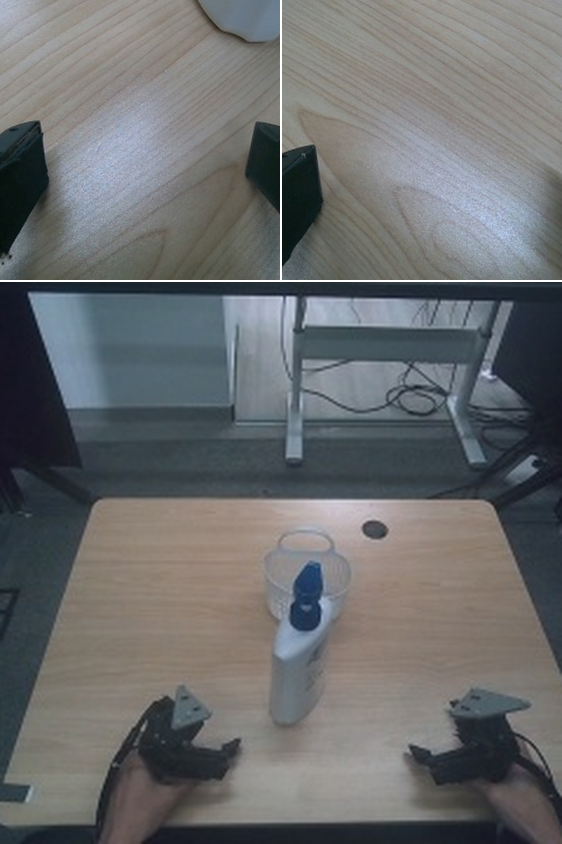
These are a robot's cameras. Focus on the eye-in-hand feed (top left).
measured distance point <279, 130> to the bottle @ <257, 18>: 2.7 in
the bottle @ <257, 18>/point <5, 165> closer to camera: point <5, 165>
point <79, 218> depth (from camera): 3.7 in
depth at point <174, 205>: 3.8 in
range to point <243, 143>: 4.3 in
